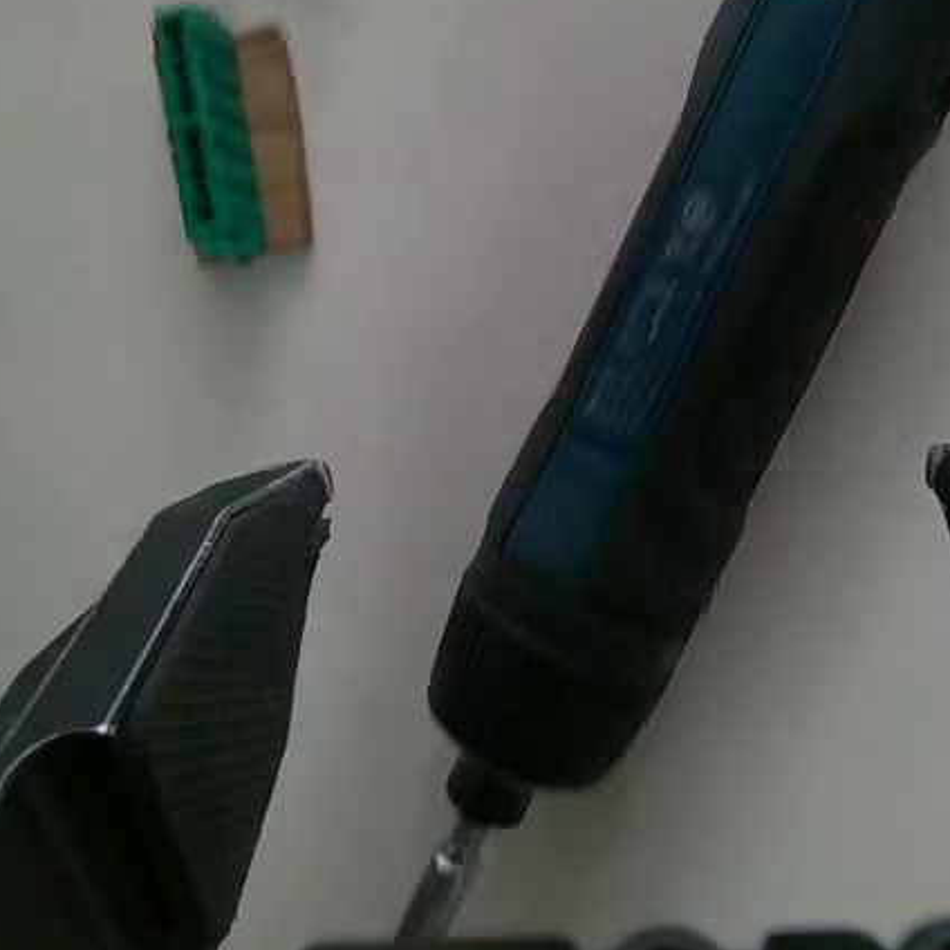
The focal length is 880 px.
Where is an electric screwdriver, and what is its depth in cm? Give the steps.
Location: (742, 323)
Edges: (603, 287), (807, 385)
Size in pixels = √((807 - 603)² + (385 - 287)²) = 226 px
Actual size ≈ 3.6 cm
Distance = focal length · actual size / size in pixels = 880 · 3.6 / 226 = 14.0 cm
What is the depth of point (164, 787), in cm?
6.1
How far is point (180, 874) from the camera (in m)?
0.063
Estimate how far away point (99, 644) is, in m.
0.063
